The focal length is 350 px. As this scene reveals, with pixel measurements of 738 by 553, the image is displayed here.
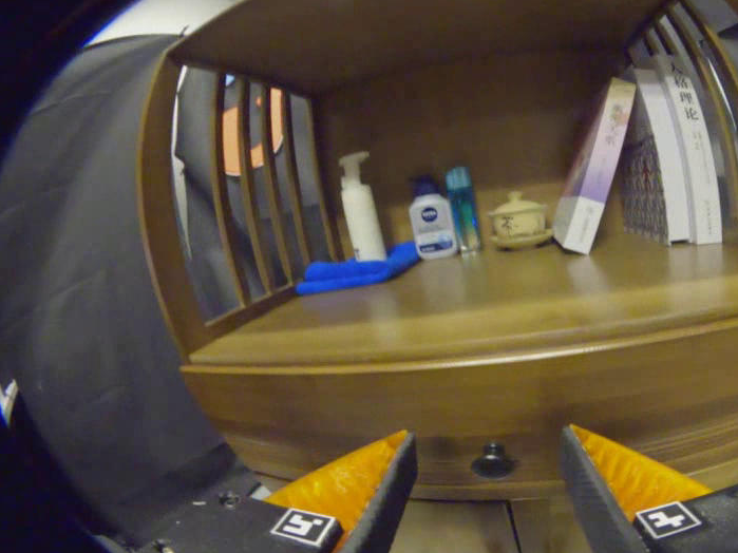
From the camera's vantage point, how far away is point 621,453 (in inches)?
3.29

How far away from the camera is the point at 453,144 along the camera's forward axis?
0.472 metres

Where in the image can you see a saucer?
(522, 244)

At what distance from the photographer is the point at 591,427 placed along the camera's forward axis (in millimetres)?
142

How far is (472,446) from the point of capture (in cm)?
17.2

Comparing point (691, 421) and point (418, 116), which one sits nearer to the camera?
point (691, 421)

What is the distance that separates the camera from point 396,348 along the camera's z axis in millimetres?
189

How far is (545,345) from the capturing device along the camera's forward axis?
152mm

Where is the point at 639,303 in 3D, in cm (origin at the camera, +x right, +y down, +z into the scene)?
(15.2, 1.5, 15.2)

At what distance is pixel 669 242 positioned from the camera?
10.08 inches

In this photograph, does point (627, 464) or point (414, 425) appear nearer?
point (627, 464)

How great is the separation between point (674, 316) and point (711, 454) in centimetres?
13.0

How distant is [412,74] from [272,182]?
0.944 ft

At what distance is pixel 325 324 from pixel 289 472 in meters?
0.151

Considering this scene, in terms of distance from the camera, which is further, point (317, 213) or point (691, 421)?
point (317, 213)

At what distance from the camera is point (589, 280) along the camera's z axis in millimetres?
221

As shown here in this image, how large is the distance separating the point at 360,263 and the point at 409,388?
25.4cm

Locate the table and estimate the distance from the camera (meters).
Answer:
(556, 305), 0.188 meters

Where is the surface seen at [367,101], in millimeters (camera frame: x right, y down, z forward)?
(-27, -324, 501)
